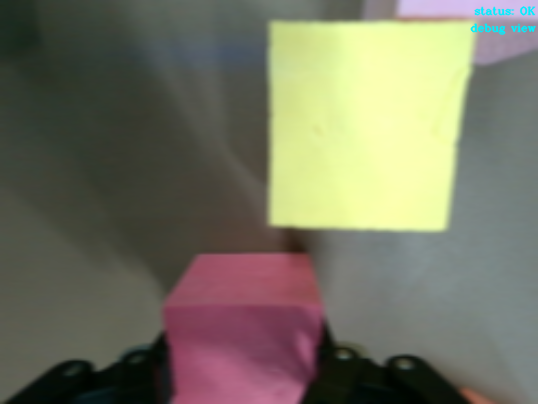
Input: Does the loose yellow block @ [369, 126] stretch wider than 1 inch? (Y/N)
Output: Y
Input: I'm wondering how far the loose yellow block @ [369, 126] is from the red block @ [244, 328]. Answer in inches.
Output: about 3.1 inches
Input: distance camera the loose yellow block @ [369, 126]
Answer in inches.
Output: about 3.9 inches
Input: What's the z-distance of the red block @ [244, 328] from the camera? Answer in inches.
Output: about 4.4 inches
